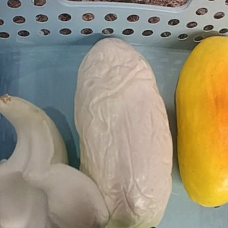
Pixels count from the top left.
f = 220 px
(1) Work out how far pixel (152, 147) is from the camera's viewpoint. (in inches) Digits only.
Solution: 4.5
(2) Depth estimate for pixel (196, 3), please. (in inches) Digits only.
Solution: 4.9
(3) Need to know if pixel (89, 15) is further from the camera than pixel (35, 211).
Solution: yes
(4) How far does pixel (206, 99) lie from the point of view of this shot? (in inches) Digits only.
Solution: 4.9
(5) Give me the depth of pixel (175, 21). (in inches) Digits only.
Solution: 5.6
